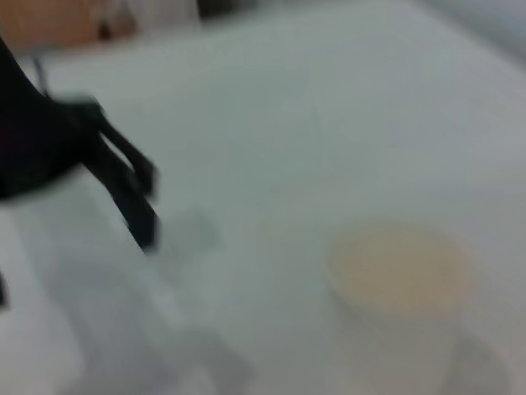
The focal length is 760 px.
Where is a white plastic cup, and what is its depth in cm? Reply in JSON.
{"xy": [397, 276], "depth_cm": 41.6}
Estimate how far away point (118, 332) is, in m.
0.489
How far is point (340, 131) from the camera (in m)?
0.699
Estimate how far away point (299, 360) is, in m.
0.461
